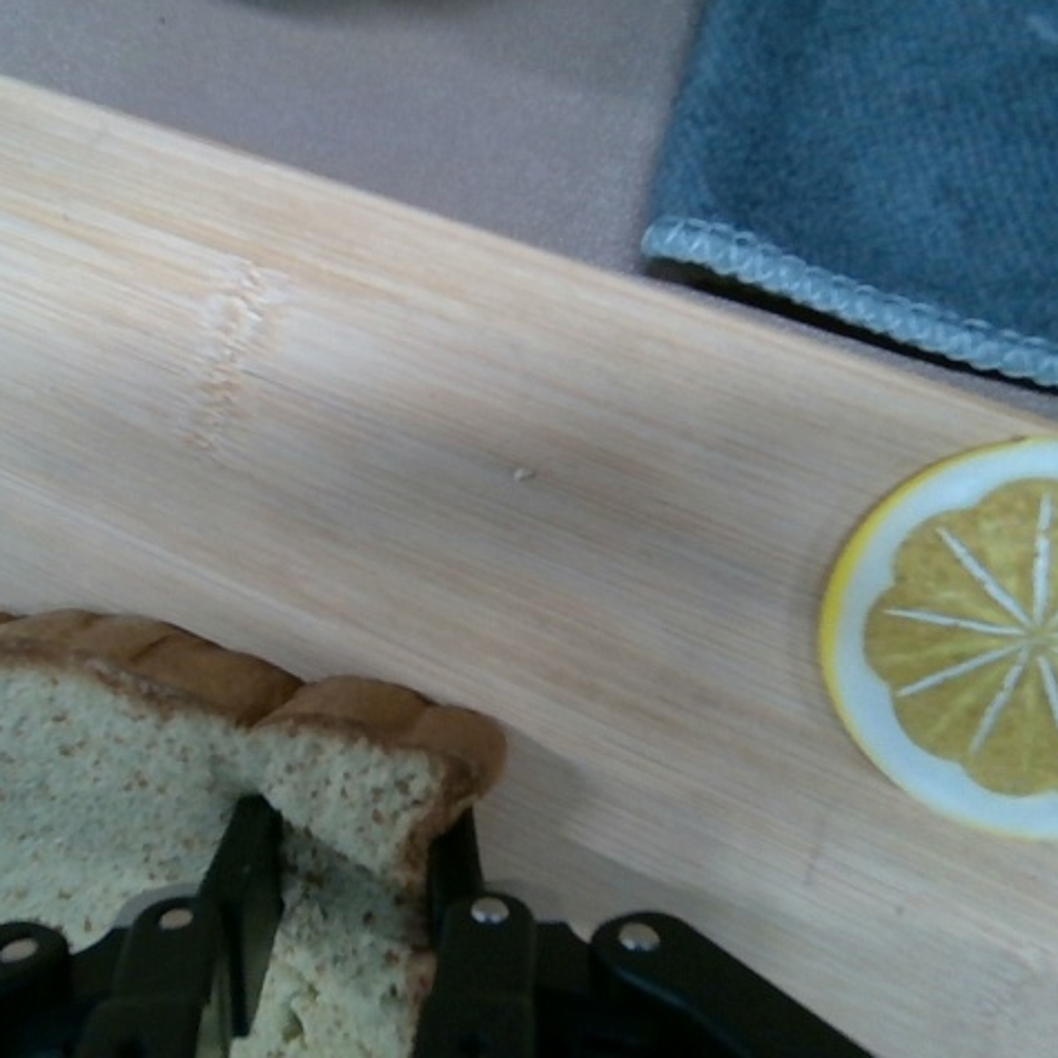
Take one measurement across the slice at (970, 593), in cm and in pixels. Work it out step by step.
Real span ≈ 5.5 cm
Edge pixels: (970, 453), (970, 820)
Apparent span = 820 − 453 = 367 px
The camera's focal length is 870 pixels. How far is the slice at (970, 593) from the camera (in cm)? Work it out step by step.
Depth = focal length × real span ÷ apparent span = 870 × 5.5 ÷ 367 = 13.0 cm
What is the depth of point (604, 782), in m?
0.15
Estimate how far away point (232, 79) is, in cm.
15.8
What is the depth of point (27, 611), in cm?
17.8
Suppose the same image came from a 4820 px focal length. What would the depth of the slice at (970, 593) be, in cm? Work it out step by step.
Depth = focal length × real span ÷ apparent span = 4820 × 5.5 ÷ 367 = 72.2 cm
